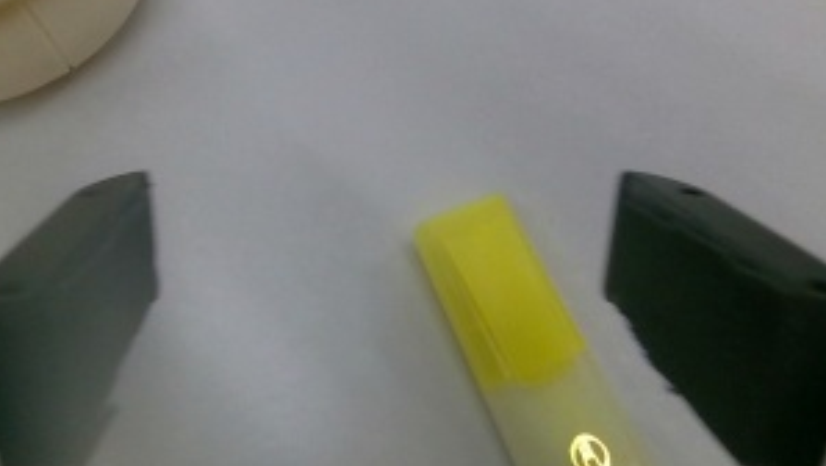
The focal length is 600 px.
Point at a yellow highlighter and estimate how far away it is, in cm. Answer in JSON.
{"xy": [580, 461], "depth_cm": 12.4}
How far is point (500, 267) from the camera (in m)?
0.138
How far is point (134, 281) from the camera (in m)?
0.090
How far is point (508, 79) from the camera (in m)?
0.171
